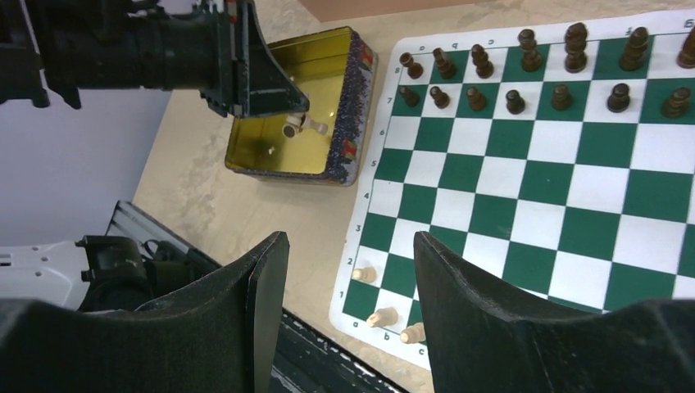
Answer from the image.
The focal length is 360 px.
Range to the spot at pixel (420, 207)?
357 millimeters

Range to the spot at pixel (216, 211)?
530 millimeters

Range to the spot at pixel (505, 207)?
313 millimeters

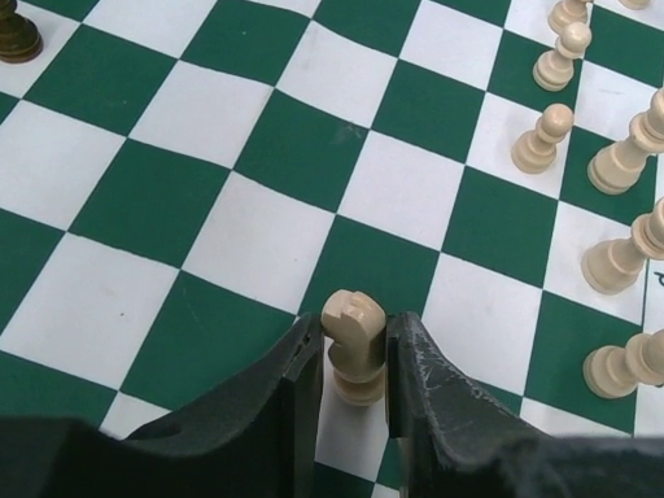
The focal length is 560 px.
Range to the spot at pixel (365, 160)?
195 millimeters

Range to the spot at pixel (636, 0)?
238 millimeters

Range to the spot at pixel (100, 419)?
155 millimeters

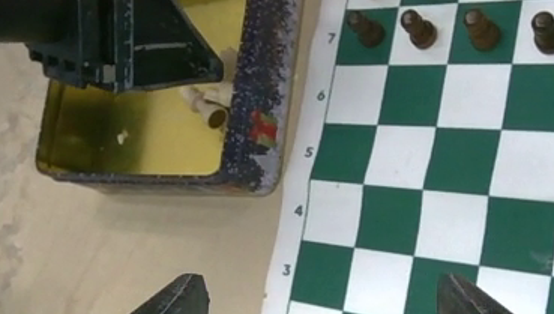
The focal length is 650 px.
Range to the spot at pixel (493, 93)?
349 millimeters

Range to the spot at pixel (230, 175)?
378 millimeters

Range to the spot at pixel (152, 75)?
387 millimeters

